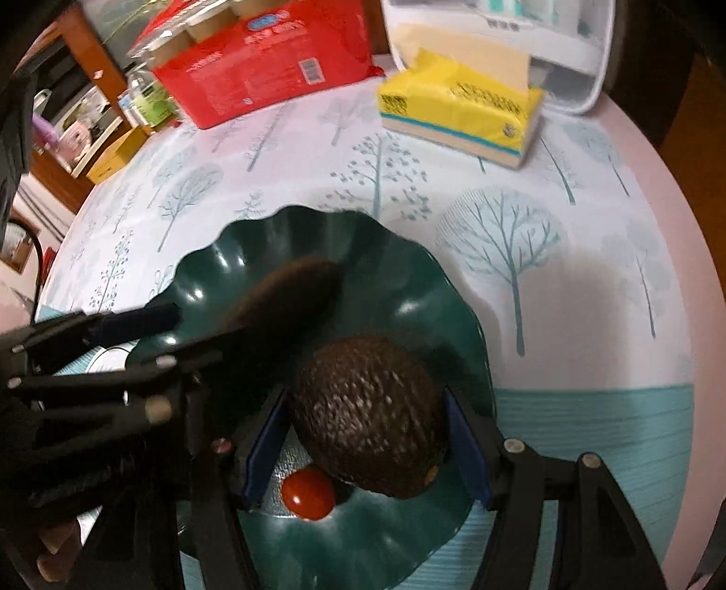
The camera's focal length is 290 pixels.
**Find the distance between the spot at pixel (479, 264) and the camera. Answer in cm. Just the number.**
16.8

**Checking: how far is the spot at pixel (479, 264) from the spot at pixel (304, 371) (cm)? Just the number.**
12.4

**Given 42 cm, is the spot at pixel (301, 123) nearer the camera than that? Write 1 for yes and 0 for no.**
1

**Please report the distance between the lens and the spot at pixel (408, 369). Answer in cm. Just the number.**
9.9

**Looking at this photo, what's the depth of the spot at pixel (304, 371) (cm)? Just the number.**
10.4

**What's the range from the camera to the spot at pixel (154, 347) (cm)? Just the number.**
16.7

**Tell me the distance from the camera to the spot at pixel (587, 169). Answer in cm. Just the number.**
18.7

